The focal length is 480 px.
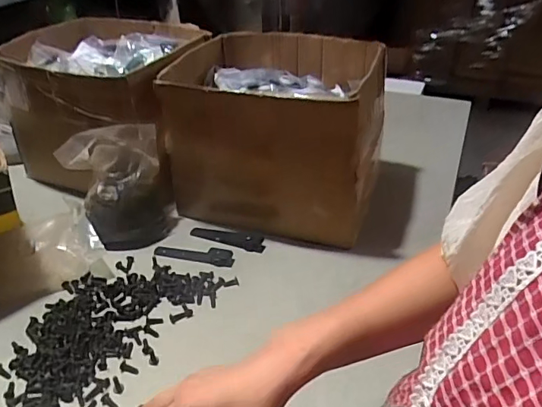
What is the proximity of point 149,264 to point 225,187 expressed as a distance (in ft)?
0.555

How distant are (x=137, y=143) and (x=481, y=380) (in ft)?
2.073

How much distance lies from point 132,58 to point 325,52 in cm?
40.9

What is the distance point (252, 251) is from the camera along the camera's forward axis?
2.481 ft

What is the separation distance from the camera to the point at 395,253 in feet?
2.419

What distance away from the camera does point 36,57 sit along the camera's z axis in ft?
3.146

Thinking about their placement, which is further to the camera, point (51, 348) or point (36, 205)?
point (36, 205)

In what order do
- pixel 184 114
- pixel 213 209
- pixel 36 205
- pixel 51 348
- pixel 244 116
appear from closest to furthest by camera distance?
pixel 51 348 < pixel 244 116 < pixel 184 114 < pixel 213 209 < pixel 36 205

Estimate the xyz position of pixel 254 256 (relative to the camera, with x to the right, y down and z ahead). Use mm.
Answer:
(-25, 81, 743)

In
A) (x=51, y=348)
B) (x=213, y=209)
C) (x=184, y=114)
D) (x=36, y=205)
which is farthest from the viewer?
(x=36, y=205)

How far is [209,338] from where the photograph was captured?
0.629 m

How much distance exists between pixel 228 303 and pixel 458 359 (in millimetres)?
443

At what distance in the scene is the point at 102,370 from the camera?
576mm

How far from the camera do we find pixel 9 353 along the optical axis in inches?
23.67

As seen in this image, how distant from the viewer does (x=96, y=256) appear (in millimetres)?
717

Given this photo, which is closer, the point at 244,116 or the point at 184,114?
the point at 244,116

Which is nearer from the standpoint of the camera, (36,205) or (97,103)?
(97,103)

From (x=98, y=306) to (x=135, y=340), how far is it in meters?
0.089

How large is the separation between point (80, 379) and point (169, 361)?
103mm

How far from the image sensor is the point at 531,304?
0.782 feet

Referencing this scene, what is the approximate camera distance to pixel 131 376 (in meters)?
0.570

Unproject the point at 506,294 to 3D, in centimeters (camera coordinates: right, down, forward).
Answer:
(12.5, 4.8, 25.5)

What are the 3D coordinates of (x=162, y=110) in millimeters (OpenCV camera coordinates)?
(-168, -144, 744)
